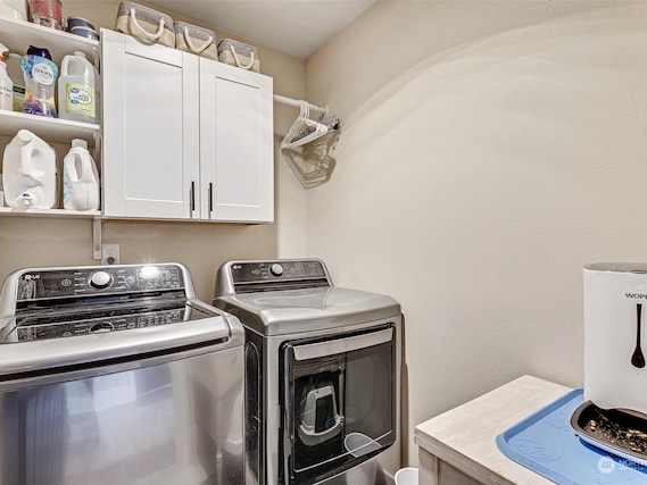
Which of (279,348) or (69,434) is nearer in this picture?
(69,434)

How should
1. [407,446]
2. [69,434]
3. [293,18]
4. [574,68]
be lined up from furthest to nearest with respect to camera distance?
[293,18]
[407,446]
[574,68]
[69,434]

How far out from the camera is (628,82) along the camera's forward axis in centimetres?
103

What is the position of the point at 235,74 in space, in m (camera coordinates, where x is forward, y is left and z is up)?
(1.86, 0.48, 0.92)

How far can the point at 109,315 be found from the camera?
130 cm

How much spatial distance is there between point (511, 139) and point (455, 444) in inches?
43.0

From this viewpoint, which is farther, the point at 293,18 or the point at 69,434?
the point at 293,18

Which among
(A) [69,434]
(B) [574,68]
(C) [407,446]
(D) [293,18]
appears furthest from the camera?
(D) [293,18]

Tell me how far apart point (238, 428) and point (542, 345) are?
112cm

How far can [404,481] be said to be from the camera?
160 cm

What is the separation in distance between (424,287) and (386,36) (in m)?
1.37

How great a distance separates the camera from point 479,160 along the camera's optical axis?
142 cm

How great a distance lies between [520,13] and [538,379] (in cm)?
133

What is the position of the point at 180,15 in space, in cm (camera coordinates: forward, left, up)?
(200, 85, 135)

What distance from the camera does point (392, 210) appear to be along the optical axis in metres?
1.81

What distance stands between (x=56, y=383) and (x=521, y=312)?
1501mm

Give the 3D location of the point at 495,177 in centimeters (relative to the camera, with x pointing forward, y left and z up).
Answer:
(137, -69, 26)

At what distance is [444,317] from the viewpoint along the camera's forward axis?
1557 mm

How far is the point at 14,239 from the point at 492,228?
212 centimetres

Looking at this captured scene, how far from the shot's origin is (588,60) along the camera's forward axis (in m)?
1.10

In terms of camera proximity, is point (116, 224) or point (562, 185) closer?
point (562, 185)

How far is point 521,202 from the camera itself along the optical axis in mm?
1283

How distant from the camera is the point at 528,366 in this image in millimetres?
1241
